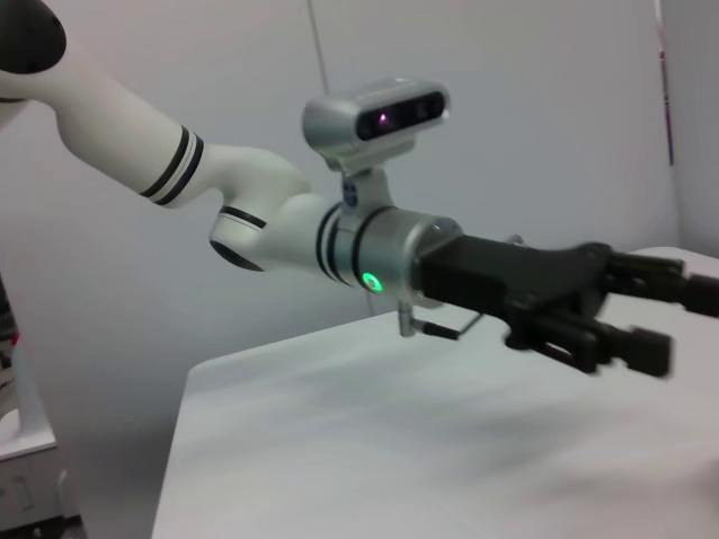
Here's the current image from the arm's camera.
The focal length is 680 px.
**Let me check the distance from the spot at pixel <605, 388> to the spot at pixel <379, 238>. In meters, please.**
0.271 m

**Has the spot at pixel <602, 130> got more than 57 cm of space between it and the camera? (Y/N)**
Y

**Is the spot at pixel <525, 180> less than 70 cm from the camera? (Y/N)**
N

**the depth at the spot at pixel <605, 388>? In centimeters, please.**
62.0 cm

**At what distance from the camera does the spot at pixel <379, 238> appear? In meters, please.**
0.508 m

